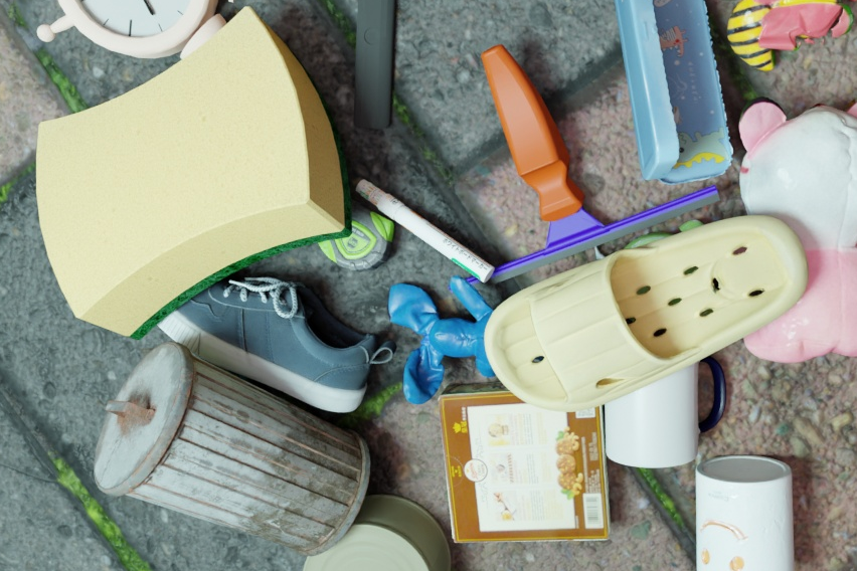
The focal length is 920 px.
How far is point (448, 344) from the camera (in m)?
0.78
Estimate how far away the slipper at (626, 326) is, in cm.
70.9
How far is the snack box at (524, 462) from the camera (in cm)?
84.2
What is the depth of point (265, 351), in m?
0.79
